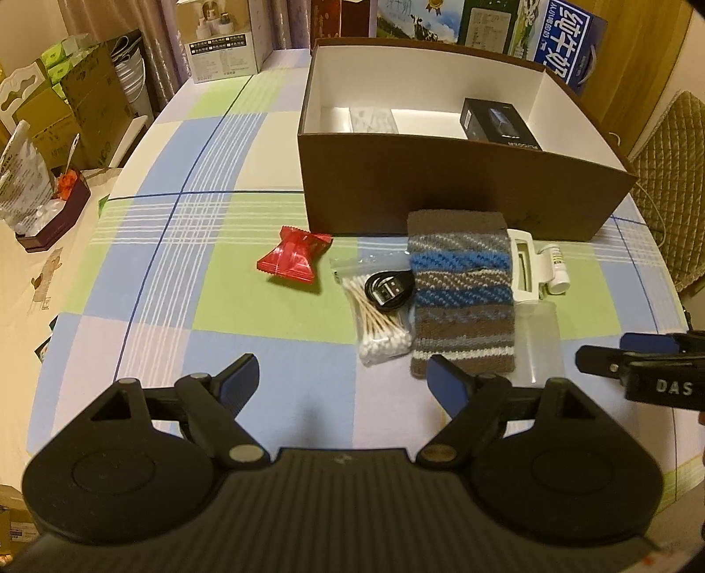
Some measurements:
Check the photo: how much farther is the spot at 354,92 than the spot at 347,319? 13.6 cm.
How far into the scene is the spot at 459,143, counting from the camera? 22.0 cm.
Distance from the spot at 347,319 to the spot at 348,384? 5.6 cm.
